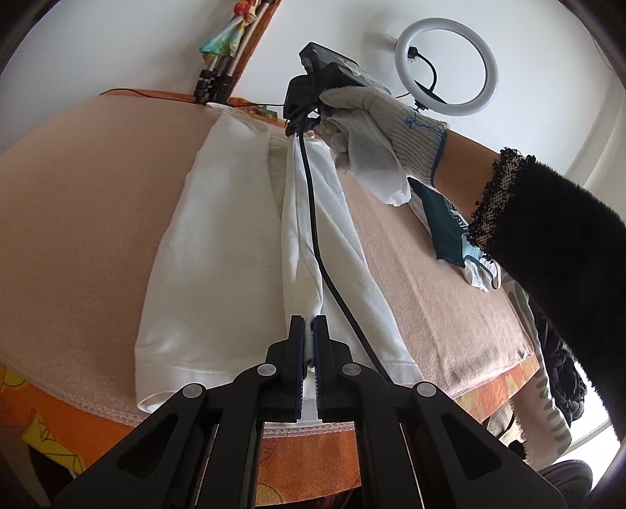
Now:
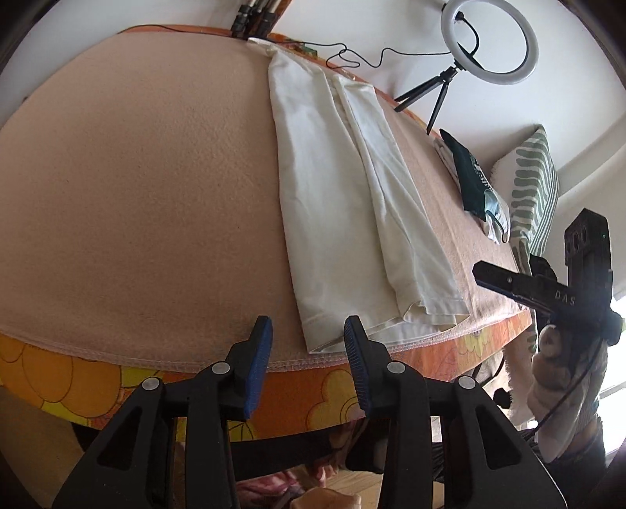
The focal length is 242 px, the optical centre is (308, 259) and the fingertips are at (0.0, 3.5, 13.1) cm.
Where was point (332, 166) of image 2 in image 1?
[237, 218]
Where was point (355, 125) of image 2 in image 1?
[290, 176]
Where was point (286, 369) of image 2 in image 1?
[113, 419]
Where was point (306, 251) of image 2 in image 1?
[157, 298]
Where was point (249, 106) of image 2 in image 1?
[171, 165]
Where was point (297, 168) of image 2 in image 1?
[184, 218]
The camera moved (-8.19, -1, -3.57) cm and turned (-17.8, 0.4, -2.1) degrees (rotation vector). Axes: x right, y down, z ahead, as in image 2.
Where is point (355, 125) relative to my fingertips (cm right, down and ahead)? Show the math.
Match in image 1: (290, 176)
Lens distortion: too large to triangulate
Depth by eye ≈ 26.0 cm
Right of the camera ≈ 5.7 cm
Down from the camera ≈ -16.4 cm
From the fingertips = (right, down, depth) − fingertips = (5.7, -16.4, 26.0) − (0.0, 3.5, 13.1) = (5.7, -19.9, 12.9) cm
Between the fingers? no
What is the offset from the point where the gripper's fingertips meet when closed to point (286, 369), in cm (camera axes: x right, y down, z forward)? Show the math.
Match in image 1: (113, 419)
Lens distortion: too large to triangulate
Depth by eye ≈ 12.2 cm
Right of the camera ≈ -1.2 cm
Down from the camera ≈ 6.0 cm
From the fingertips = (right, down, depth) − fingertips = (-1.2, 6.0, 12.2) − (0.0, 3.5, 13.1) = (-1.2, 2.5, -0.9) cm
Between the fingers? no
